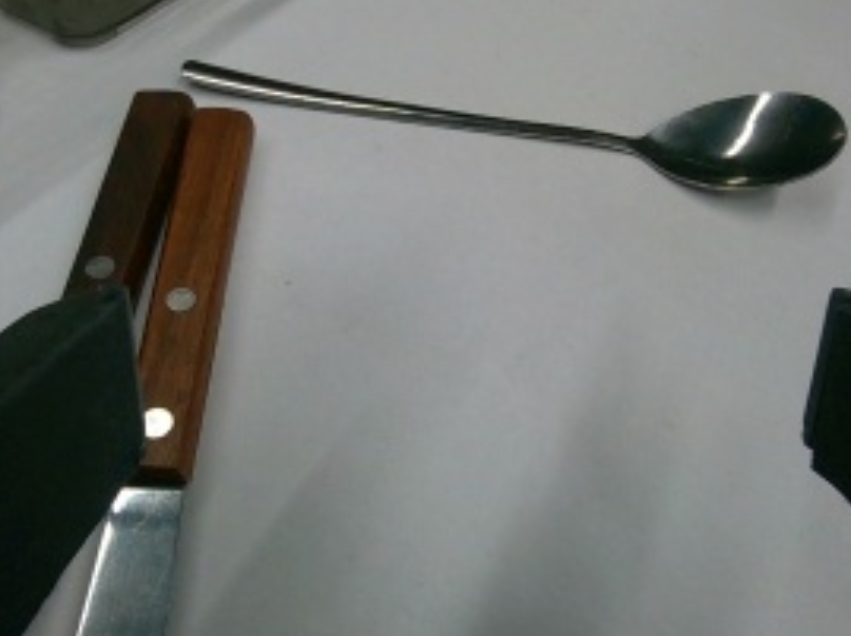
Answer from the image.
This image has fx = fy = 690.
If the brown wooden handle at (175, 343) were pushed sideways toward the image's middle, would it go right or left?
Answer: Right.
If the robot grabbed at the view's centre and missed the brown wooden handle, on which side of the brown wooden handle did that attempt land, left or right?
Answer: Right.
